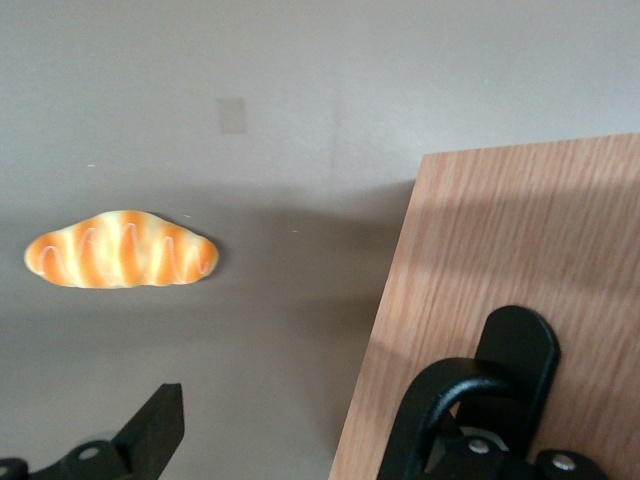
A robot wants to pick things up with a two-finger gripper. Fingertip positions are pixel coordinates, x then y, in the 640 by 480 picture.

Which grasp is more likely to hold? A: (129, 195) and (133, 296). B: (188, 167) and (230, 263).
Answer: A

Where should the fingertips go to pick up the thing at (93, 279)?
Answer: [[129, 196], [132, 295]]

